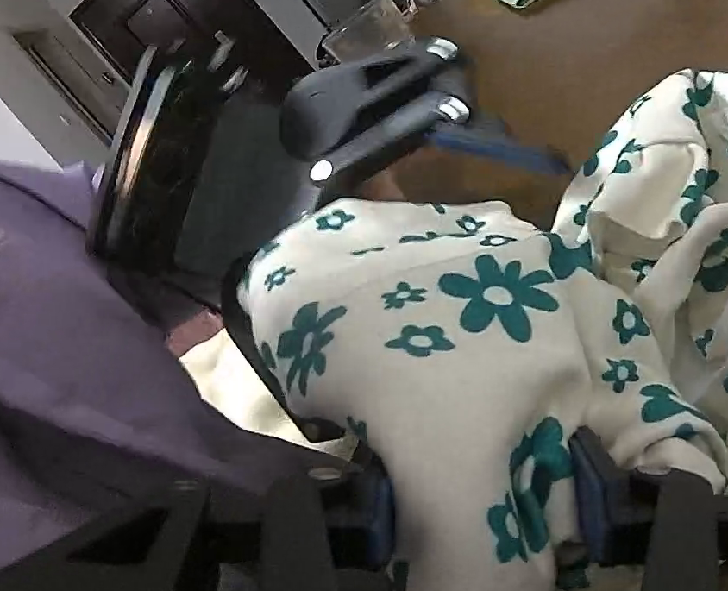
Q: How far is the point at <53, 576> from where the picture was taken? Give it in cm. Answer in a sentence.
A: From the viewpoint of this photo, the point at <53, 576> is 6.3 cm away.
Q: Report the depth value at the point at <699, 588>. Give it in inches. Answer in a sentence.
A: The distance from the camera to the point at <699, 588> is 2.3 in.
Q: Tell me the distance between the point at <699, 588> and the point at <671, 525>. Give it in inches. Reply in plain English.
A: Straight-line distance, the point at <699, 588> to the point at <671, 525>: 0.7 in.
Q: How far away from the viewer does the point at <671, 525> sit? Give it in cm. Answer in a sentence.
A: The depth of the point at <671, 525> is 7.4 cm.
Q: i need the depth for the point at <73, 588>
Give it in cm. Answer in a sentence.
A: The point at <73, 588> is at a depth of 6.1 cm.
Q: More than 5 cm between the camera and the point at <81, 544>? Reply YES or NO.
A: YES
